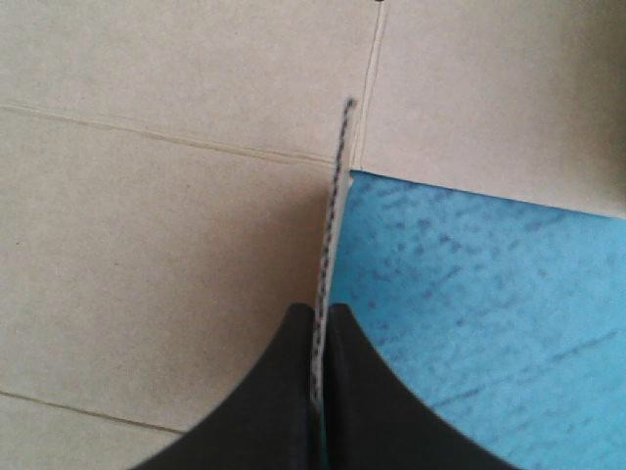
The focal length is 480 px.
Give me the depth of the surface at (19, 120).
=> 7.2 inches
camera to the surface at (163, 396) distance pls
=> 7.3 inches
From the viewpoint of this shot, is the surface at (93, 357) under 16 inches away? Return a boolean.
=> true
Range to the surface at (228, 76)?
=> 7.1 inches
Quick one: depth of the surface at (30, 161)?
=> 7.2 inches
